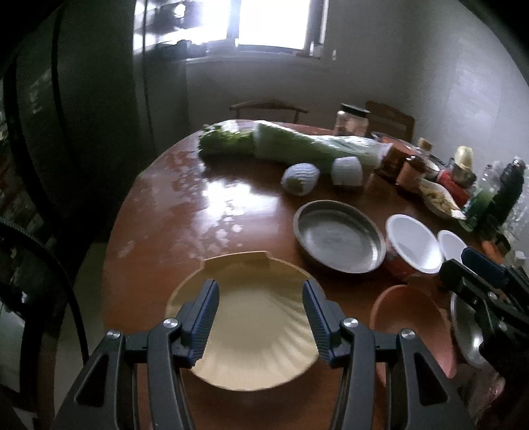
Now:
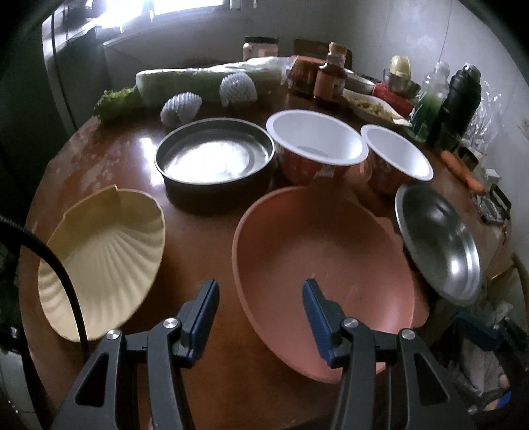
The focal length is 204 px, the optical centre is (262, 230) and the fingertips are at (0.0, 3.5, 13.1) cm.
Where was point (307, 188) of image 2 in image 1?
[407, 286]
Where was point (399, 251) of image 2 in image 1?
[449, 333]
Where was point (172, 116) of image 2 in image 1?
[294, 184]
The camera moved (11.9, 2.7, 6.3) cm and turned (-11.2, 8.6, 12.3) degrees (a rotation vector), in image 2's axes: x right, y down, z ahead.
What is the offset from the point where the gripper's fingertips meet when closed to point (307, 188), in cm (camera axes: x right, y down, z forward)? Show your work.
Match in image 1: (407, 286)
Lens distortion: too large to triangulate
Depth by eye ~ 17.0 cm
Right of the camera ~ 3.9 cm
Down from the camera ~ -3.6 cm
Offset = (right, down, depth) - fingertips = (3.9, -3.6, 17.0) - (0.0, 3.5, 13.1) = (3.9, -7.1, 3.9) cm
Between the fingers? no
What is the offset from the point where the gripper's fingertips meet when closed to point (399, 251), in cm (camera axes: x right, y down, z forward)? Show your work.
Match in image 1: (449, 333)
Lens distortion: too large to triangulate
Depth by eye ~ 14.2 cm
Right of the camera ~ 11.4 cm
Down from the camera ~ 1.8 cm
Offset = (right, down, depth) - fingertips = (11.4, 1.8, 14.2) - (0.0, 3.5, 13.1) = (11.4, -1.7, 1.1) cm
Between the fingers? no
